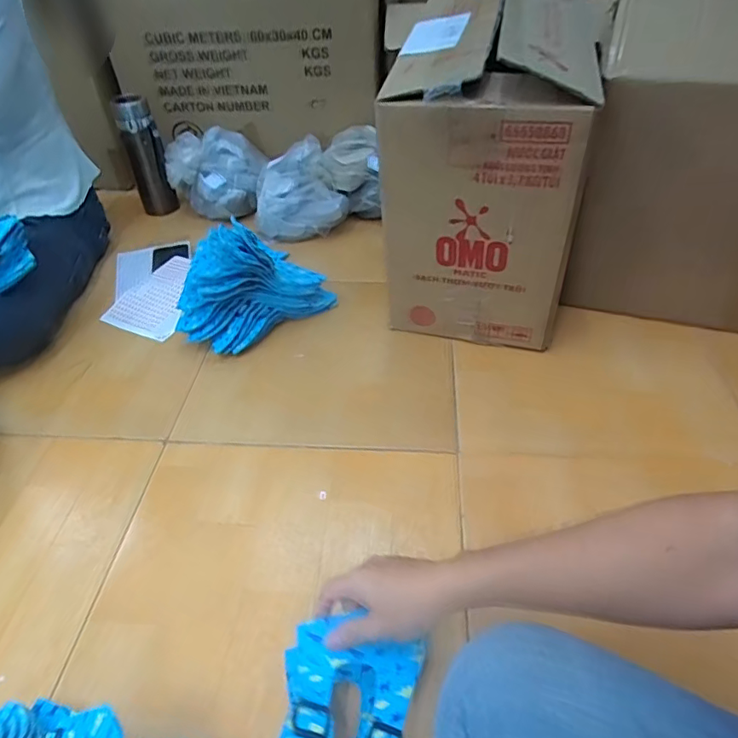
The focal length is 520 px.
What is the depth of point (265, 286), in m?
0.794
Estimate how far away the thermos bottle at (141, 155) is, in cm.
116.6
